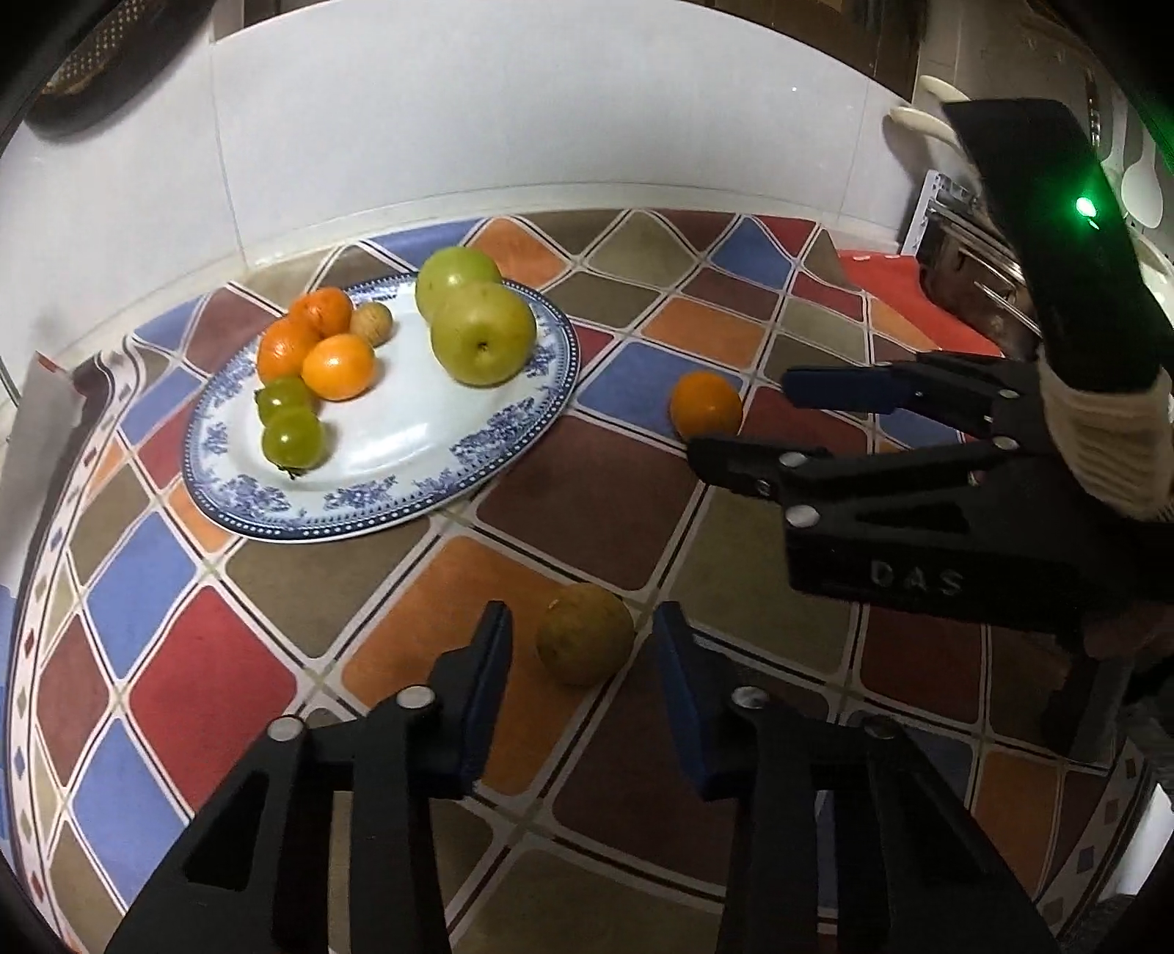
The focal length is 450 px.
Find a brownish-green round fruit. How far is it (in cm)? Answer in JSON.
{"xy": [585, 641], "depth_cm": 11.3}
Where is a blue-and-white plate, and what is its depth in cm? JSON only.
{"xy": [422, 439], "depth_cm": 18.3}
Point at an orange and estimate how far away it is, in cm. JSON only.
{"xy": [340, 365], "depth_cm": 18.3}
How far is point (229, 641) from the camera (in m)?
0.12
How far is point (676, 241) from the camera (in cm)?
31.9
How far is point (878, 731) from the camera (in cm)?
6.3
